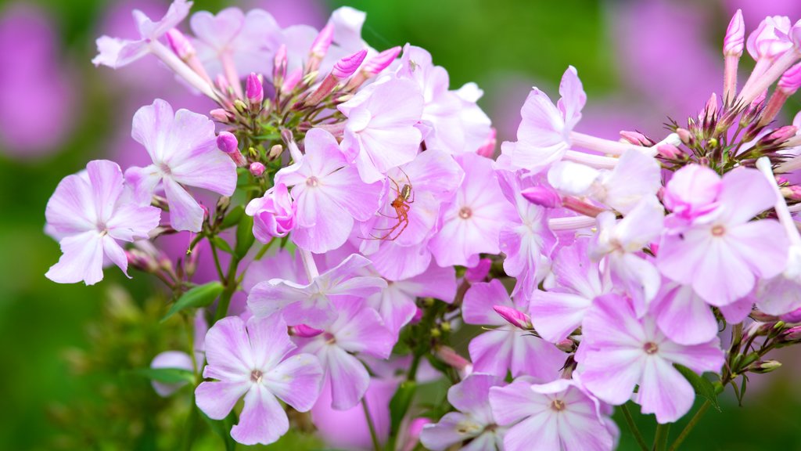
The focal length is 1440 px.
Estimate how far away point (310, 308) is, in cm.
27.6
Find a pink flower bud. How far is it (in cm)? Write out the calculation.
Location: (272, 214)
Edge pixels: (260, 240), (286, 186)
Span in pixels = √((286 - 260)² + (240 - 186)²) = 60 px
True span ≈ 1.1 cm
Distance from the camera = focal length × true span / span in pixels = 1440 × 1.1 / 60 = 26.4 cm
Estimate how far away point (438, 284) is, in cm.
29.0
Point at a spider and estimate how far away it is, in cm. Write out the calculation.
Location: (399, 211)
Edge pixels: (389, 239), (407, 175)
Span in pixels = √((407 - 389)² + (239 - 175)²) = 66 px
True span ≈ 1.3 cm
Distance from the camera = focal length × true span / span in pixels = 1440 × 1.3 / 66 = 28.4 cm
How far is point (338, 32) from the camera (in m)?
0.319
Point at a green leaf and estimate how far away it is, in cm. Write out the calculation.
Location: (167, 375)
Edge pixels: (133, 372), (194, 377)
Span in pixels = √((194 - 133)² + (377 - 372)²) = 61 px
True span ≈ 1.3 cm
Distance from the camera = focal length × true span / span in pixels = 1440 × 1.3 / 61 = 30.7 cm
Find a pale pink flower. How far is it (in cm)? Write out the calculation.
Location: (179, 162)
Edge pixels: (156, 101), (202, 225)
Span in pixels = √((202 - 156)² + (225 - 101)²) = 132 px
True span ≈ 2.5 cm
Distance from the camera = focal length × true span / span in pixels = 1440 × 2.5 / 132 = 27.3 cm
